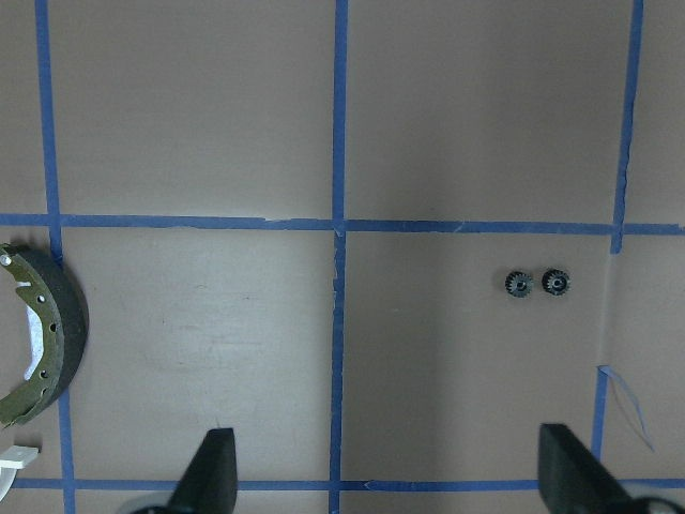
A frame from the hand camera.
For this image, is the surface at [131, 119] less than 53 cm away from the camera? Yes
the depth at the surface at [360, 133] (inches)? 16.3 in
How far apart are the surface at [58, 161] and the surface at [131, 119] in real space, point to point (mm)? 71 mm
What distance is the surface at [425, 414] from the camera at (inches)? 17.7 in
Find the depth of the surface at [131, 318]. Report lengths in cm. 43.1 cm
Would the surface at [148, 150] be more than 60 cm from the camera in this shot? No
